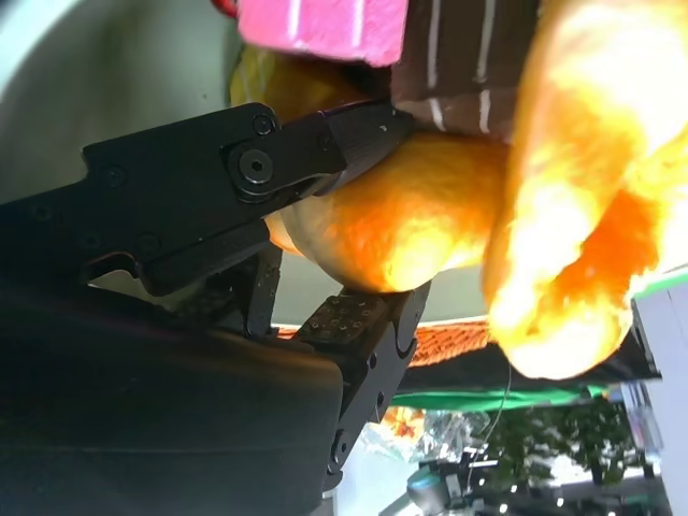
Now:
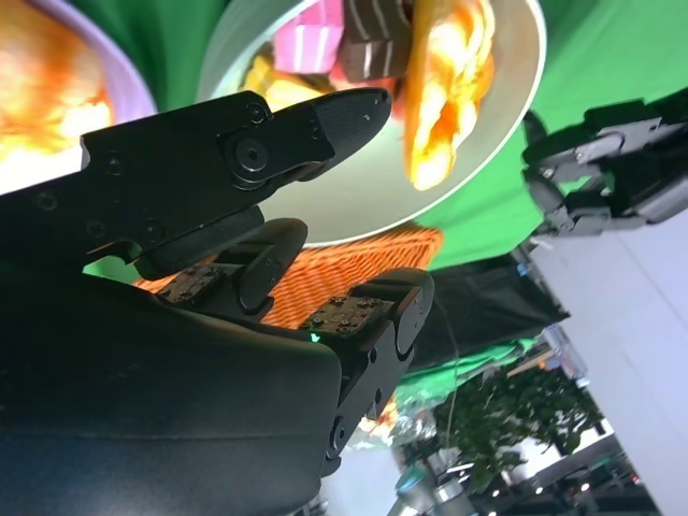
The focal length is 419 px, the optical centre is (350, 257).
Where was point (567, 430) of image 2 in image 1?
[609, 462]
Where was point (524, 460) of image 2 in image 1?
[553, 476]
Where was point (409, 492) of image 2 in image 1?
[419, 491]
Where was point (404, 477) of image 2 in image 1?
[418, 475]
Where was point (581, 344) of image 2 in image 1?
[658, 388]
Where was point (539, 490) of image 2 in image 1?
[559, 502]
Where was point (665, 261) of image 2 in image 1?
out of view
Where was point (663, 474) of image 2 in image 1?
out of view
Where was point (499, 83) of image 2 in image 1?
out of view
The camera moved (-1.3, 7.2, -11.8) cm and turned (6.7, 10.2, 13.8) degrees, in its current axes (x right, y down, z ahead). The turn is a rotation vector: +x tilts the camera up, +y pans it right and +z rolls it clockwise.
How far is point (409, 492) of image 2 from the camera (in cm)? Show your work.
Match in image 1: (419, 491)
Lens distortion: small
With the camera's turn undone = (419, 491) rotated by (-6.7, -10.2, -13.8) degrees = (409, 536)
Shift in y = 536 − 492 = 44 px
Pixels from centre = 536 − 257 = 279 px
Depth = (focal length × move down − pixels from centre × move ahead) / shift = (419 × 7.2 − 279 × (-11.8)) / 44 = (3016.8 − (-3292.2)) / 44 = 6309 / 44 = 143.4 cm
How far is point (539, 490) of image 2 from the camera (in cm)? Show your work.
Match in image 1: (559, 502)
Lens distortion: small
With the camera's turn undone = (559, 502) rotated by (-6.7, -10.2, -13.8) degrees = (540, 499)
Shift in y = 499 − 490 = 9 px, too small to triangulate
Depth ≈ 516.3 cm
